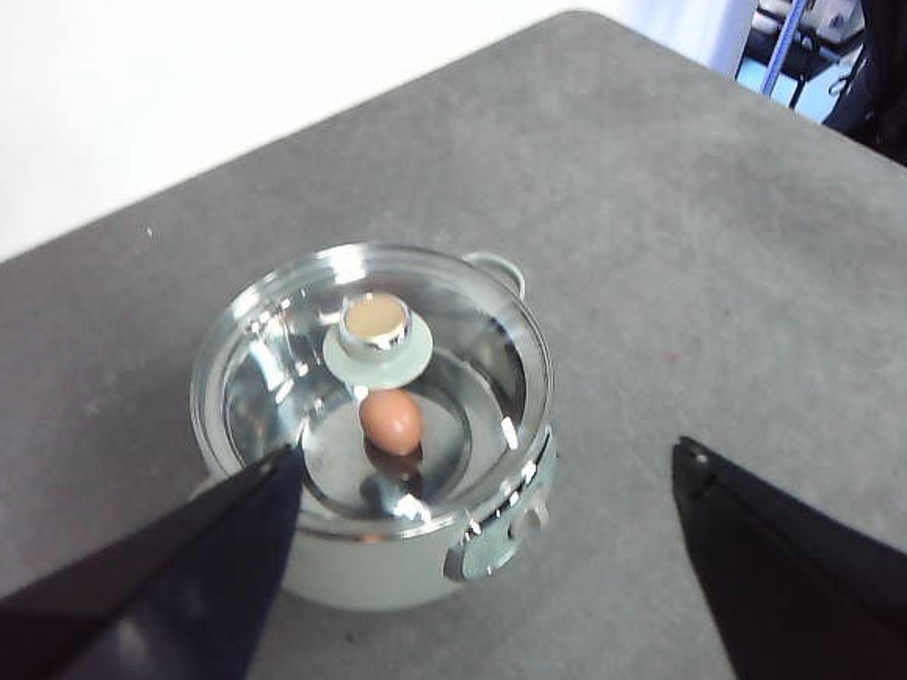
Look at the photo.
Would a move to the left bring the gripper in line with the lid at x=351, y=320? Write 1 for yes and 0 for no. Answer: 1
Compared with the jaws, is the brown egg on the left or the right? Answer: My answer: left.
What forward advance puts the fingertips level with the brown egg, in mm? Answer: Close to 357 millimeters.
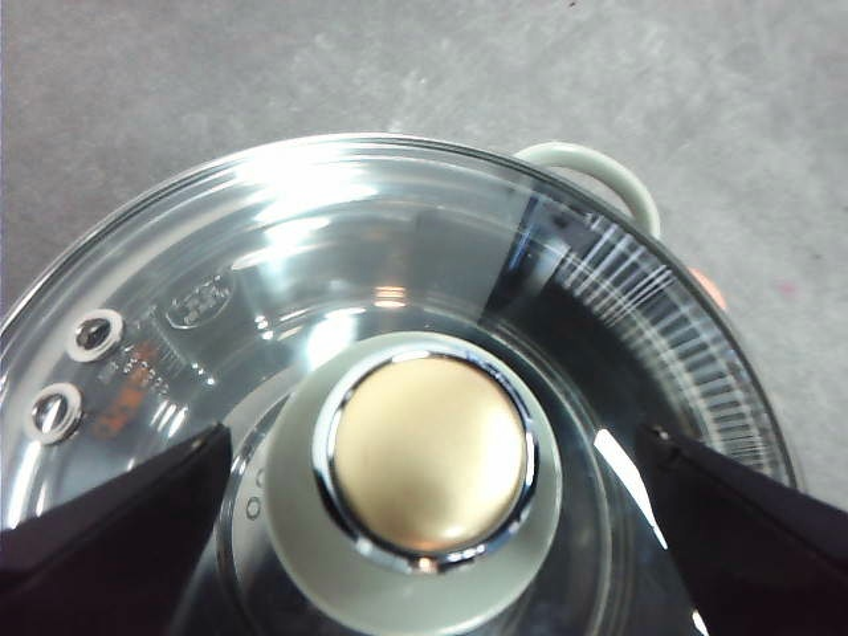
Would a move to the left bring the gripper in line with the lid at x=236, y=298? Write 1 for yes and 0 for no. Answer: 1
What forward advance puts the fingertips level with the lid at x=236, y=298, in mm? Answer: Close to 97 millimeters.
